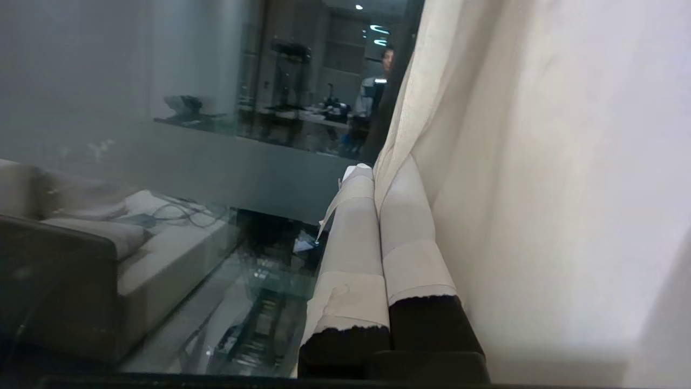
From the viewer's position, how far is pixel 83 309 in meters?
1.108

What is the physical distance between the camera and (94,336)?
113.2 centimetres
